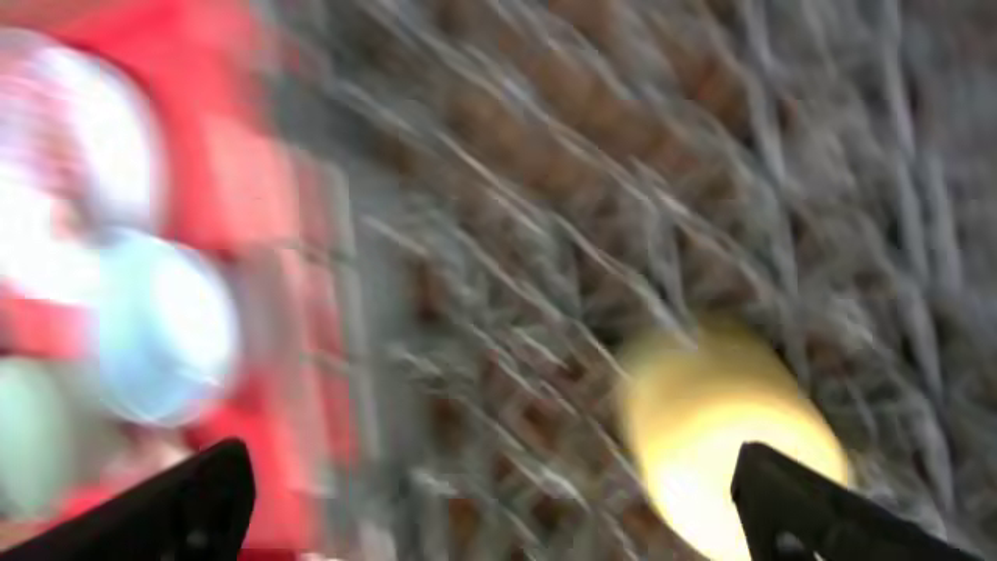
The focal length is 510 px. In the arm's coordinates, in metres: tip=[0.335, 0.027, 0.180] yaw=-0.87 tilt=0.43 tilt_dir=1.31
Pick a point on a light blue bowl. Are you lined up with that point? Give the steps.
Light blue bowl: at (164, 310)
Spot straight below the gripper: (581, 322)
Gap right in the image ≈ -0.279 m
Gap up in the image ≈ -0.005 m (as if seen from straight overhead; perspective puts the point's pixel above the landing spot)
Image right, in the arm's axes = (cos(yaw), sin(yaw)) = (cos(-0.87), sin(-0.87)) = (0.645, -0.764)
Image up, in the arm's axes = (-sin(yaw), cos(yaw)) = (0.764, 0.645)
Move = gap right × image right + gap up × image up = -0.279 × (0.645, -0.764) + (-0.005) × (0.764, 0.645) = (-0.184, 0.210) m
Target = tip + move = (0.335, 0.027) + (-0.184, 0.210) = (0.151, 0.237) m
Distance to move = √((-0.184)² + 0.210²) = 0.279 m
Lined up (within 0.02 m)? 0.279 ≥ 0.02, so no
